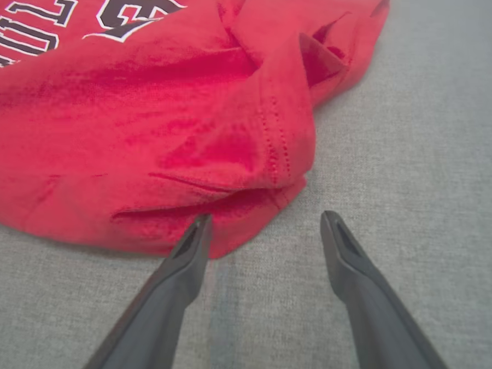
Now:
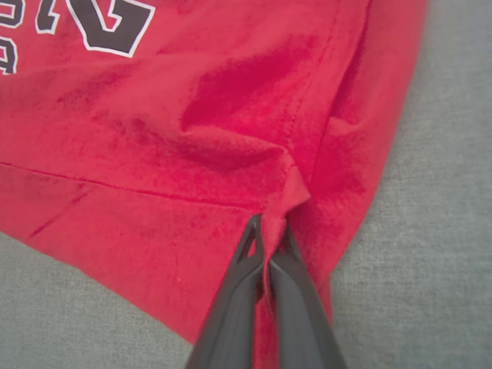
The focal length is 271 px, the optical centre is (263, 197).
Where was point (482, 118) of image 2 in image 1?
[483, 221]
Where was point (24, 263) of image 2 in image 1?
out of view
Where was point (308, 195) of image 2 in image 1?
moved
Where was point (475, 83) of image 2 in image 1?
[477, 190]
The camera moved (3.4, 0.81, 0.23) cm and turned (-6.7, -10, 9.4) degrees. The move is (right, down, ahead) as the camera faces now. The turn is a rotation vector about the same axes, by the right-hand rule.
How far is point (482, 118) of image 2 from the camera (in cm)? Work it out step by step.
Same point in image 1: (483, 221)
Lens distortion: too large to triangulate
Depth ~ 8.9 cm
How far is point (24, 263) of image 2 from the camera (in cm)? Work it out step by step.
Same point in image 1: out of view, so can't triangulate
Depth ~ 15.3 cm
